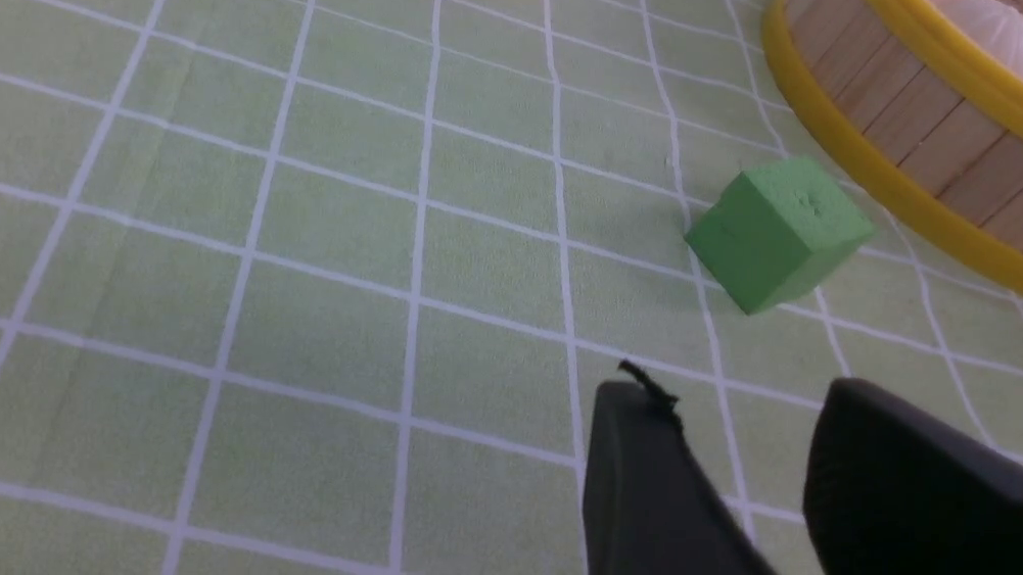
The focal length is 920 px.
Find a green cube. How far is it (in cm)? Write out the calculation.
Pixel: (780, 233)
Endpoints: (721, 283), (833, 179)
Span in the image = sqrt((833 - 721)^2 + (283 - 179)^2) = 153 px
Physical span: about 4.9 cm
Depth = focal length * physical span / span in the image = 920 * 4.9 / 153 = 29.5 cm
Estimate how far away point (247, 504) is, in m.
0.205
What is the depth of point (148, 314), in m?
0.229
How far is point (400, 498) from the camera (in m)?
0.217
